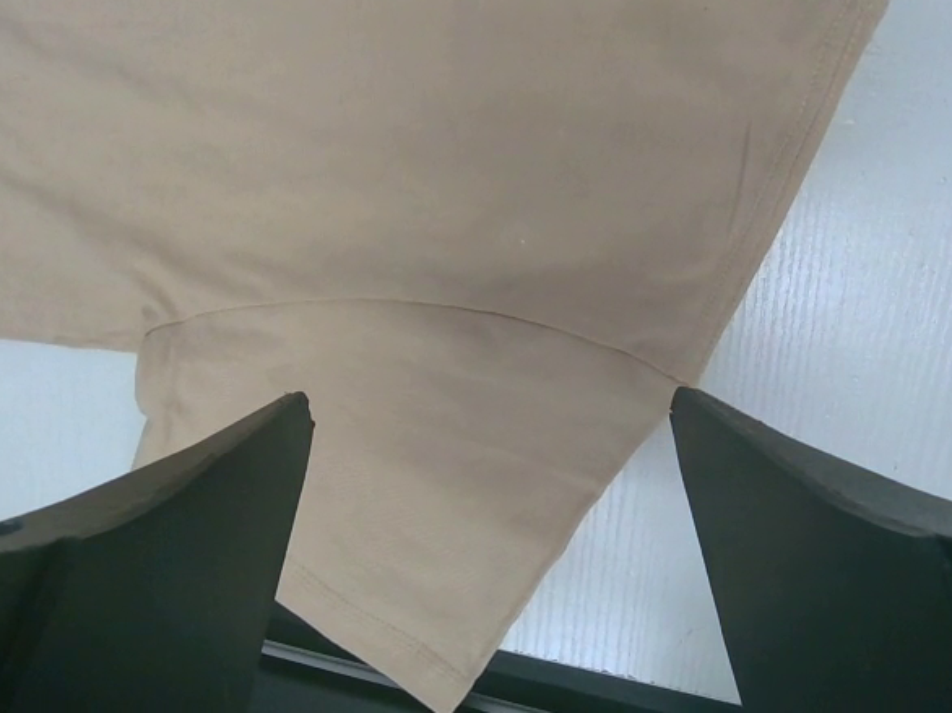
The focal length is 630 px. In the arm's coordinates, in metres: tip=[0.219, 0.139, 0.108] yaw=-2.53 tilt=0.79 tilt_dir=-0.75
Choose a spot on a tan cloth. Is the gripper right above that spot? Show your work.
Tan cloth: at (455, 185)
Going straight down, the gripper lands at: (551, 344)
Gap right in the image ≈ -0.037 m
Gap up in the image ≈ 0.062 m
Image right, in the arm's axes = (cos(yaw), sin(yaw)) = (cos(-2.53), sin(-2.53)) = (-0.819, -0.574)
Image up, in the arm's axes = (-sin(yaw), cos(yaw)) = (0.574, -0.819)
Move = gap right × image right + gap up × image up = -0.037 × (-0.819, -0.574) + 0.062 × (0.574, -0.819) = (0.066, -0.030) m
Goal = tip + move = (0.219, 0.139) + (0.066, -0.030) = (0.285, 0.109) m
Distance to move = √(0.066² + (-0.030)²) = 0.072 m
Lined up (within 0.02 m)? 0.072 ≥ 0.02, so no
